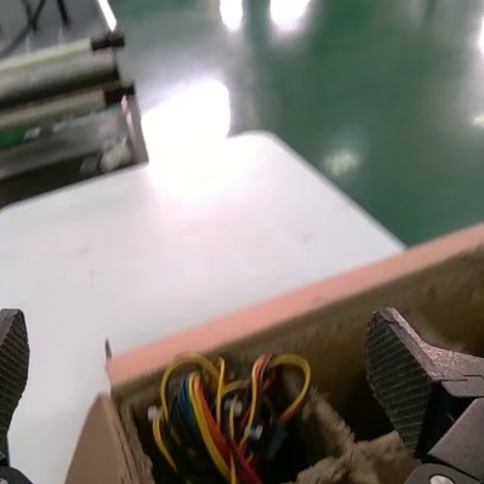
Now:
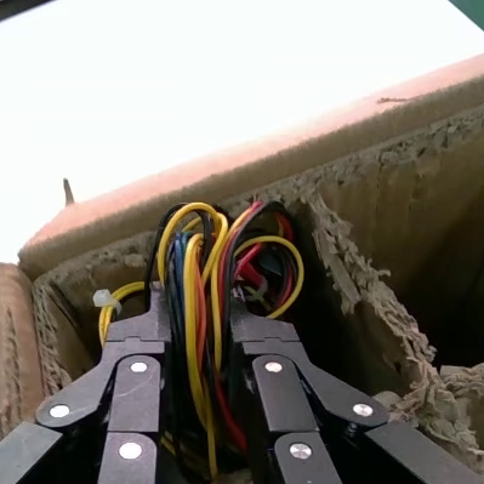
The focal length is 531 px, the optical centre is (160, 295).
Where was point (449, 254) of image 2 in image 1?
[365, 388]
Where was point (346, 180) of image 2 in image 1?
[298, 345]
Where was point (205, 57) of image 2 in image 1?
[179, 242]
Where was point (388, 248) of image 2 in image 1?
[327, 384]
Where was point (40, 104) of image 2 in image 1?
[44, 275]
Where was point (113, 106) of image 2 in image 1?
[106, 278]
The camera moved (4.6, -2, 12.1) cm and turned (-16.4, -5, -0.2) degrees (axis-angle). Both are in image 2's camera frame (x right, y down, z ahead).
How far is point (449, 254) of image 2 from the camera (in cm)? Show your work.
In image 1: (365, 388)
Lens distortion: small
With the camera's turn undone = (365, 388) rotated by (16.4, 5, 0.2) degrees = (418, 236)
Shift in x = 418 - 449 = -31 px
Pixels from centre = 418 - 160 = 258 px
Depth = (focal length * move right - pixels from centre * move ahead) / shift = (531 * 4.6 - 258 * 12.1) / (-31) = (2442.6 - 3121.8) / (-31) = -679.2 / (-31) = 21.9 cm
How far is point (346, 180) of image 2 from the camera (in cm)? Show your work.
In image 1: (298, 345)
Lens distortion: small
With the camera's turn undone = (298, 345) rotated by (16.4, 5, 0.2) degrees = (352, 191)
Shift in y = 191 - 180 = 11 px
Pixels from centre = 191 - 295 = -104 px
Depth = (focal length * move down - pixels from centre * move ahead) / shift = (531 * (-2) - (-104) * 12.1) / 11 = (-1062 - (-1258.4)) / 11 = 196.4 / 11 = 17.9 cm
